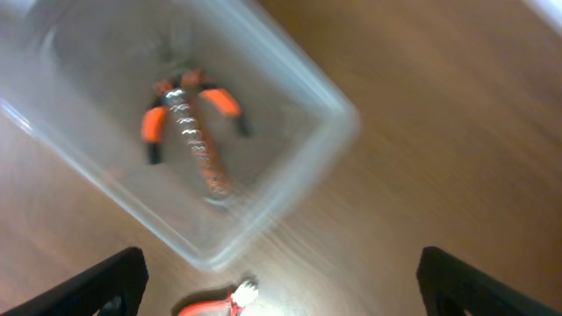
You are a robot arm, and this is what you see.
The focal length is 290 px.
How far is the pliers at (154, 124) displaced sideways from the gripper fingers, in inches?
6 in to the left

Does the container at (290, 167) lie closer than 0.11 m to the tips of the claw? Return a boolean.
false

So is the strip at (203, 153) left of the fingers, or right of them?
left

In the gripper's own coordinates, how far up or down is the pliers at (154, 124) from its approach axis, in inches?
1 in down

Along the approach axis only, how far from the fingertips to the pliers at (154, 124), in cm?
23 cm

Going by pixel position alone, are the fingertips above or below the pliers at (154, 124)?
below

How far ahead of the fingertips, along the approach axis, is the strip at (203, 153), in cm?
23 cm

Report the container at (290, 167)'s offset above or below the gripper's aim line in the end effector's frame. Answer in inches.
3 in down

